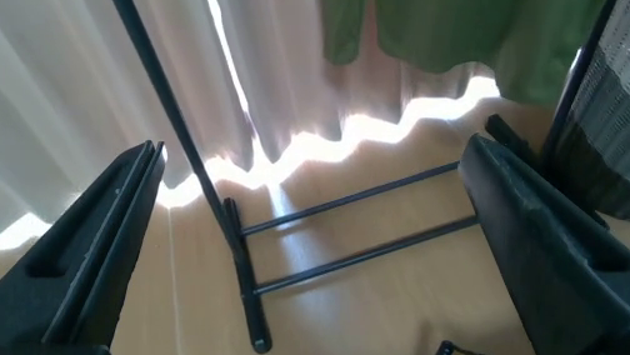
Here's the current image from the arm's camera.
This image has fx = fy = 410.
true distance the point at (423, 260) to the point at (486, 110):
49.3 cm.
the point at (523, 111) → the point at (54, 16) length:
111.0 cm.
estimated 3D distance, the point at (140, 0) to the point at (30, 85):
29.2 cm.
the point at (140, 0) camera range:
74.0 cm.
camera-nearest of the point at (423, 260) and the point at (339, 150):
The point at (423, 260).
more remote of the point at (30, 85) and the point at (486, 110):
The point at (486, 110).
viewer distance to the point at (523, 111):
112.3 cm.
